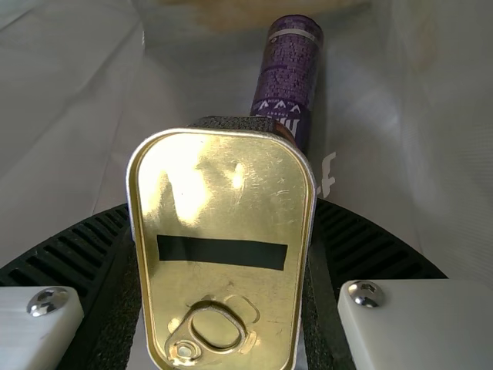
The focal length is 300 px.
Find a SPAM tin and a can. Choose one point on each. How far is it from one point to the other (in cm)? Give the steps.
SPAM tin: pixel (223, 286), depth ≈ 9.8 cm
Can: pixel (289, 73), depth ≈ 25.0 cm
Offset across the image ≈ 13.2 cm
Depth offset = 25.0 - 9.8 = 15.2 cm
Total distance = √(offset across the image² + depth offset²) = √(13.2² + 15.2²) = 20.1 cm
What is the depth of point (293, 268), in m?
0.095
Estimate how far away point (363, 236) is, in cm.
9.0
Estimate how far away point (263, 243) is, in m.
0.093
